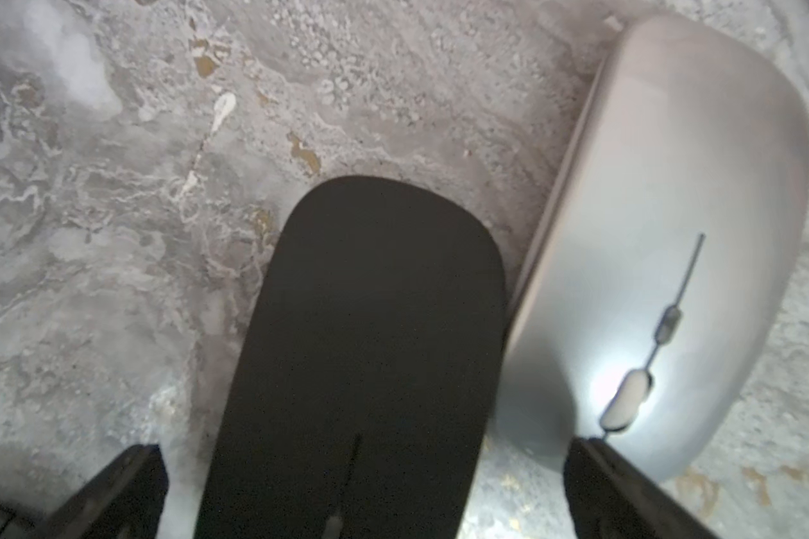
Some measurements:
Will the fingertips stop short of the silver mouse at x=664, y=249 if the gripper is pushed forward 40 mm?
No.
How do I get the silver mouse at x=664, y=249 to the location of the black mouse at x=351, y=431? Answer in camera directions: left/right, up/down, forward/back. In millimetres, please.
Left by 68 mm, down by 34 mm, back by 6 mm.
